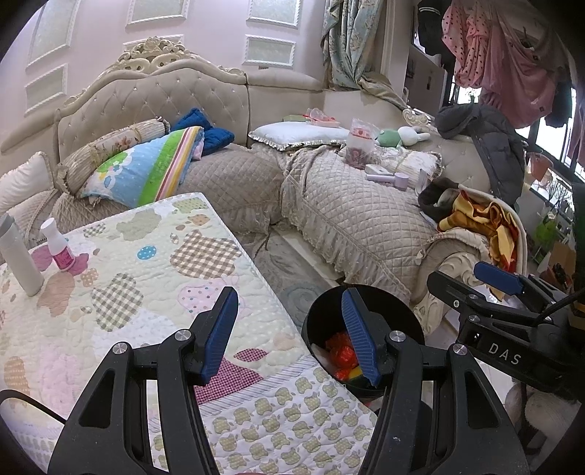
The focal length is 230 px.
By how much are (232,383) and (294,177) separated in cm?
108.6

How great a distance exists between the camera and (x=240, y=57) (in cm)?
135.2

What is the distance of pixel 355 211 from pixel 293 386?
2.414 feet

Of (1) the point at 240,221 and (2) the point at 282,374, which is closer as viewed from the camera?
(2) the point at 282,374

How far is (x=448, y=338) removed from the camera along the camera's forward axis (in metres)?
0.62

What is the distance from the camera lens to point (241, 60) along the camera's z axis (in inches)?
54.05

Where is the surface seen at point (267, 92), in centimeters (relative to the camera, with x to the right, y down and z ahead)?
(-17.4, -117.2, 152.3)

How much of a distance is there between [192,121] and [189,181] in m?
0.52

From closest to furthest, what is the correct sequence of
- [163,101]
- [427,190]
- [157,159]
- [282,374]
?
1. [282,374]
2. [427,190]
3. [157,159]
4. [163,101]

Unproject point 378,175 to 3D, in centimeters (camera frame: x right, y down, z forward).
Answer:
(41.8, -30.0, 97.7)

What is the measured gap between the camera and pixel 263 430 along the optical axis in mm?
172

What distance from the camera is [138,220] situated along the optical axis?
446mm

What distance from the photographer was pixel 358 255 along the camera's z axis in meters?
0.86

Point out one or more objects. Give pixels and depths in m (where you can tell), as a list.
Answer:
- quilted patchwork table cover (146,278): 0.321 m
- white tube (18,256)
- small pink bottle (59,249)

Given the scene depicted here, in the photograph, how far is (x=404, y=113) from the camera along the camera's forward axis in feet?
4.09

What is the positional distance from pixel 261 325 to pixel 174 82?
61.76 inches

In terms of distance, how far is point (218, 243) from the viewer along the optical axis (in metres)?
0.41
